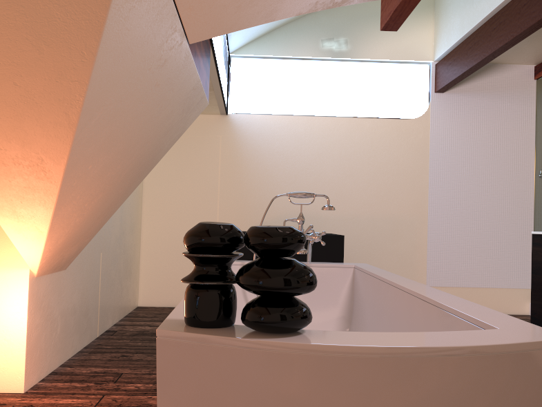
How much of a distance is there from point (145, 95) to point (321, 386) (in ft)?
5.38

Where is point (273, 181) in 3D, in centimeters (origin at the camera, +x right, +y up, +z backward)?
(3, 22, -605)

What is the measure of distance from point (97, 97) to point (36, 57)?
27 cm

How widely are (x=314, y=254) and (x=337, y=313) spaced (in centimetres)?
186

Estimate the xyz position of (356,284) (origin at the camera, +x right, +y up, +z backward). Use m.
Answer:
(0.42, -0.40, -3.03)

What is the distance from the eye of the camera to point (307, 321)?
114 centimetres

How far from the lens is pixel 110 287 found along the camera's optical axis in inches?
187

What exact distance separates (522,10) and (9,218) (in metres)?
3.55

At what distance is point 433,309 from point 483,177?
15.5 feet

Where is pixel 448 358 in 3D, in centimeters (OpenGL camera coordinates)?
(31, -27, -107)

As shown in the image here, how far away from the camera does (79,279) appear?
152 inches

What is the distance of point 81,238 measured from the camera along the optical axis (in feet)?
10.9

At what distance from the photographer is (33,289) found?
3.04 metres

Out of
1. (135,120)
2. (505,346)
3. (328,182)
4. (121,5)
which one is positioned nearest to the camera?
(505,346)

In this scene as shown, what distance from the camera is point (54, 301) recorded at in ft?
11.1

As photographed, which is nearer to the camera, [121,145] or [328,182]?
[121,145]

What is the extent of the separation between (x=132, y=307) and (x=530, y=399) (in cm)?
489

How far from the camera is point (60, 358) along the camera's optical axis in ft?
11.6

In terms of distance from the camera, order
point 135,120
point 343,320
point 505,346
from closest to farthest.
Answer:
point 505,346, point 135,120, point 343,320

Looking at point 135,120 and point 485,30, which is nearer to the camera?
point 135,120

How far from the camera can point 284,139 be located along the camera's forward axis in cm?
607

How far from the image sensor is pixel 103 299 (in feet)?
14.9

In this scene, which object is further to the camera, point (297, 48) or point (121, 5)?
point (297, 48)
